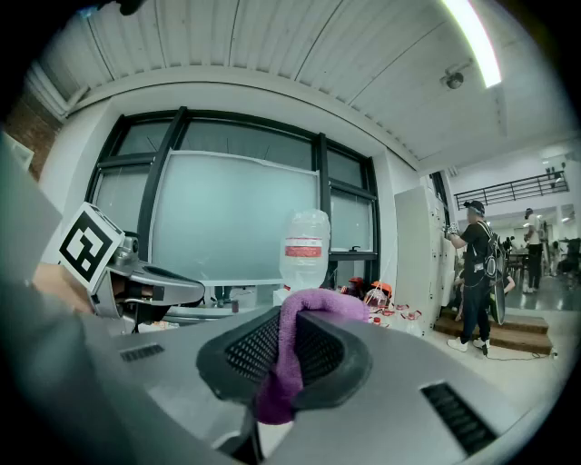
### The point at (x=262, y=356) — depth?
Close to 7.6 centimetres.

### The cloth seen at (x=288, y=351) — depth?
Close to 9.2 centimetres.

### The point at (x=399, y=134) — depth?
Close to 151.2 centimetres.

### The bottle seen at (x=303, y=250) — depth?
Close to 67.3 centimetres.

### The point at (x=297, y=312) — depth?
Close to 9.2 centimetres.

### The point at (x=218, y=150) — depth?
Close to 117.3 centimetres.

